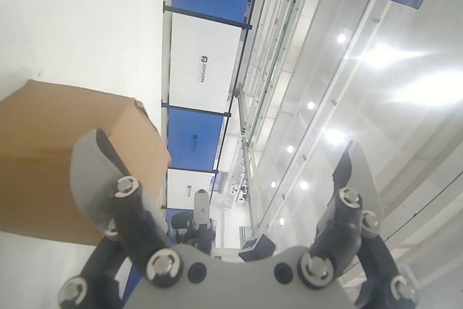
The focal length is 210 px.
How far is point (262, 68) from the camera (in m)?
6.261
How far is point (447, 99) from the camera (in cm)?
329.0
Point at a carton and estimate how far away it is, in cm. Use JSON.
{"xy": [41, 146], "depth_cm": 10.4}
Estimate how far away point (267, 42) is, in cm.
582.5
